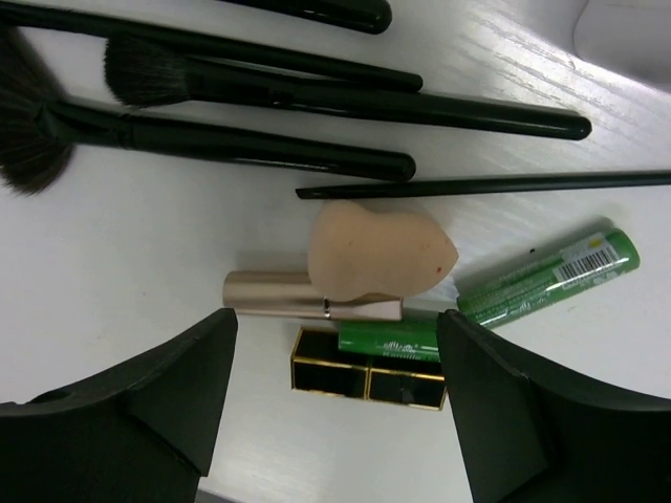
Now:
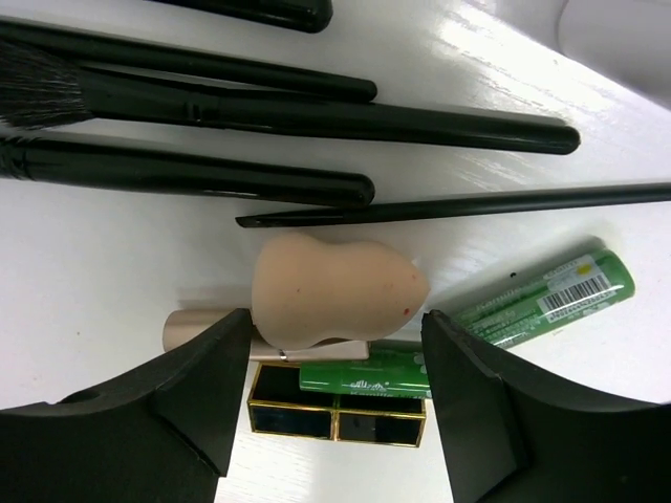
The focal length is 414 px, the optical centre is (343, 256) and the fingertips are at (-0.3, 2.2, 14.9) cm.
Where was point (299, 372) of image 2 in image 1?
[338, 334]
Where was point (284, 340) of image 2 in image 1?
[332, 293]
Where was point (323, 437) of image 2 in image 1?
[355, 396]
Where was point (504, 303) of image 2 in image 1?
[524, 273]
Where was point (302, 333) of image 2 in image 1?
[348, 288]
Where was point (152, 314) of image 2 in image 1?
[213, 274]
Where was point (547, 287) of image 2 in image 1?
[562, 259]
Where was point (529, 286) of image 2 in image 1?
[547, 259]
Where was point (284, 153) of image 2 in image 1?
[341, 134]
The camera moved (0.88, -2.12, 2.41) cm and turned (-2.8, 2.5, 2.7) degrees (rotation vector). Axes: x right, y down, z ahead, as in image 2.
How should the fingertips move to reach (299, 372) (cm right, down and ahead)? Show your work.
Match in image 1: (338, 334)
Lens distortion: small
Without the rotation = (338, 334) rotated by (2.8, -2.5, -2.7) degrees = (323, 314)
Parallax in y = 314 − 372 = -58 px
Pixels from centre = 314 − 256 = 58 px
Depth = (focal length × move down − pixels from centre × move ahead) / parallax = (414 × (-2.12) − 58 × 2.41) / (-58) = (-877.68 − 139.78) / (-58) = -1017.46 / (-58) = 17.5 cm
Right of the camera = (x − centre x) × depth / focal length = (299 − 343) × 17.5 / 414 = -1.9 cm
Down from the camera = (y − centre y) × depth / focal length = (372 − 256) × 17.5 / 414 = 4.9 cm
Offset = (right, down, depth) − fingertips = (-1.9, 4.9, 17.5) − (-0.3, 2.2, 14.9) = (-1.6, 2.7, 2.6) cm
Between the fingers? no
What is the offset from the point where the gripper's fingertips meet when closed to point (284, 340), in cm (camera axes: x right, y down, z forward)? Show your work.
Match in image 1: (332, 293)
Lens distortion: small
Without the rotation = (332, 293) rotated by (2.8, -2.5, -2.7) degrees = (315, 274)
Parallax in y = 274 − 340 = -66 px
Pixels from centre = 274 − 256 = 18 px
Depth = (focal length × move down − pixels from centre × move ahead) / parallax = (414 × (-2.12) − 18 × 2.41) / (-66) = (-877.68 − 43.38) / (-66) = -921.06 / (-66) = 14.0 cm
Right of the camera = (x − centre x) × depth / focal length = (284 − 343) × 14.0 / 414 = -2.0 cm
Down from the camera = (y − centre y) × depth / focal length = (340 − 256) × 14.0 / 414 = 2.8 cm
Offset = (right, down, depth) − fingertips = (-2.0, 2.8, 14.0) − (-0.3, 2.2, 14.9) = (-1.7, 0.6, -0.9) cm
Between the fingers? yes
